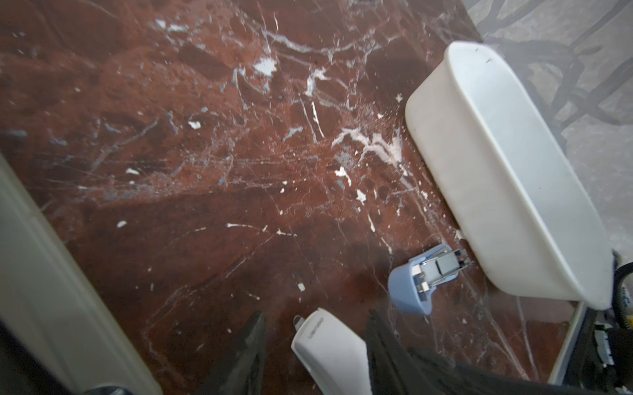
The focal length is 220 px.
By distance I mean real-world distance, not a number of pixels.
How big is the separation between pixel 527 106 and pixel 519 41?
0.397 m

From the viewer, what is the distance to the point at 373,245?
172 mm

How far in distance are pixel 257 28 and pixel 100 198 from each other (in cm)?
16.6

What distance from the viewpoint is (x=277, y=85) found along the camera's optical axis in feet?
0.584

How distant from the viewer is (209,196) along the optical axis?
0.421ft

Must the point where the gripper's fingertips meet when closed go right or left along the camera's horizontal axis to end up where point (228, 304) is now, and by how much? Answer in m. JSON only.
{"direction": "left", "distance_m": 0.045}

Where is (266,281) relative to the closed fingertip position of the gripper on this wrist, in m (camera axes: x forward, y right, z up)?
(0.034, -0.028, 0.005)

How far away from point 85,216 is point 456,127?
253 mm

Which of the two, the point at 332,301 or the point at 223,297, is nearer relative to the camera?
the point at 223,297

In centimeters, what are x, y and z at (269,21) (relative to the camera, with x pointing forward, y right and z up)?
(19.6, -4.1, 14.4)

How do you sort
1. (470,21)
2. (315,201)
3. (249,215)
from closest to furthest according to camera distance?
1. (249,215)
2. (315,201)
3. (470,21)

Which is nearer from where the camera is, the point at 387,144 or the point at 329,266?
the point at 329,266

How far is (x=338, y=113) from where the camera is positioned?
20.1 cm

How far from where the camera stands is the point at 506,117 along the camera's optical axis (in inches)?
10.96

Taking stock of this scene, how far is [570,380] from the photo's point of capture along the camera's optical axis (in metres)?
0.231

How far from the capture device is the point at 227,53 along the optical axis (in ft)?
0.541

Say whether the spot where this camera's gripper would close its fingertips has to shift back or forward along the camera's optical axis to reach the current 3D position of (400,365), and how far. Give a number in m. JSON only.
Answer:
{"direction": "back", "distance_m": 0.031}

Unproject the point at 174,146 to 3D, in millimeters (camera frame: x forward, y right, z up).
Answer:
(128, -81, 27)

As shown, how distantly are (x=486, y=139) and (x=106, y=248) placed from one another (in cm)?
25.0

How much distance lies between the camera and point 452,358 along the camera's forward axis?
17.3cm

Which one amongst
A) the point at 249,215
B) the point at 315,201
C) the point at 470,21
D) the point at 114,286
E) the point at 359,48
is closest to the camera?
the point at 114,286

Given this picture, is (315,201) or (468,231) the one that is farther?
(468,231)

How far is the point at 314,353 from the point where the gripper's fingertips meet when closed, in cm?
2.3

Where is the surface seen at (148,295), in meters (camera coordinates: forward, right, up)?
(0.103, -0.077, -0.043)

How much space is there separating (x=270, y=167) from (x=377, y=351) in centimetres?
11.5

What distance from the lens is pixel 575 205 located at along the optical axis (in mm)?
253

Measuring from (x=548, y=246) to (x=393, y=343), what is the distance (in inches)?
6.90
